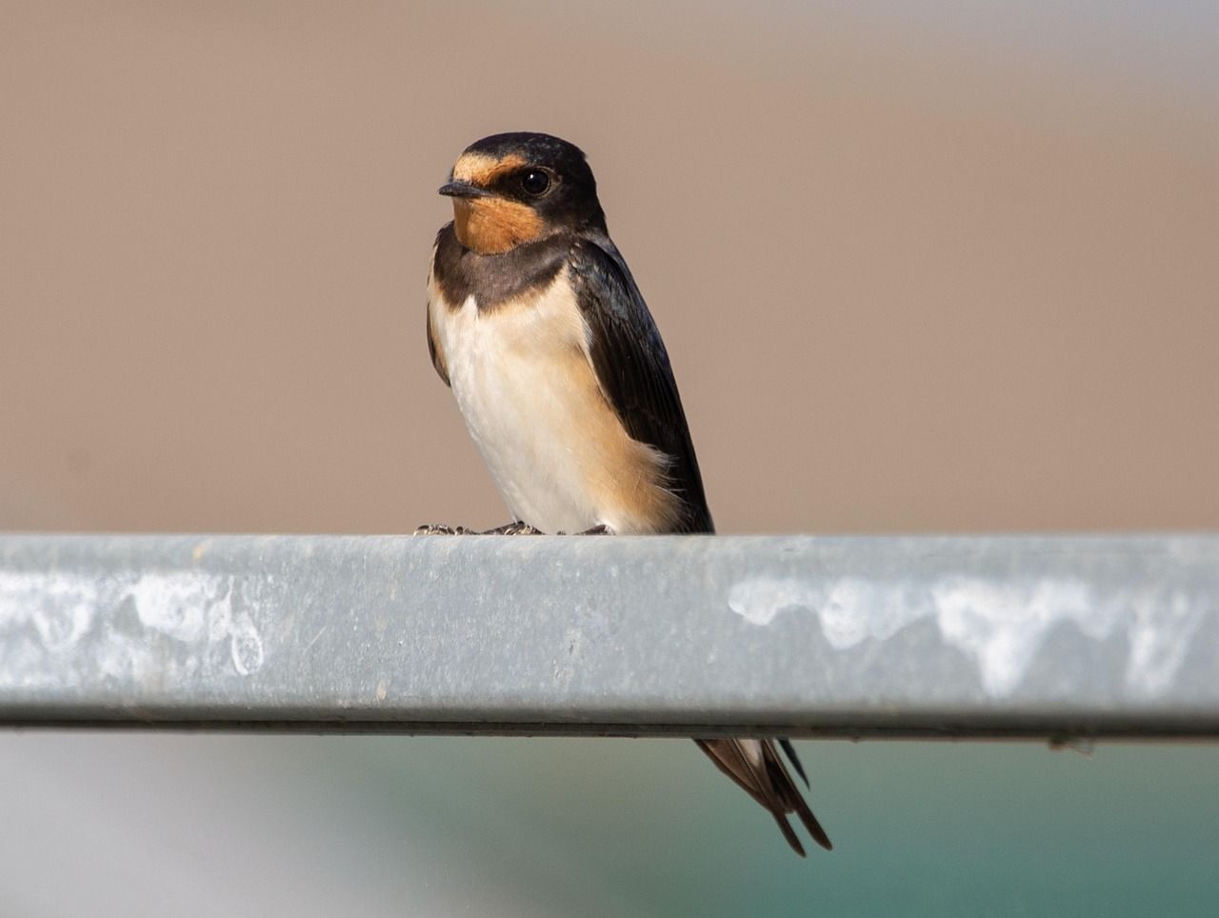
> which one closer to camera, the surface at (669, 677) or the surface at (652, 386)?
It's the surface at (669, 677).
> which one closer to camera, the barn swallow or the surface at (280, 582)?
It's the surface at (280, 582).
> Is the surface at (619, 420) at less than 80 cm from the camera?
Yes.
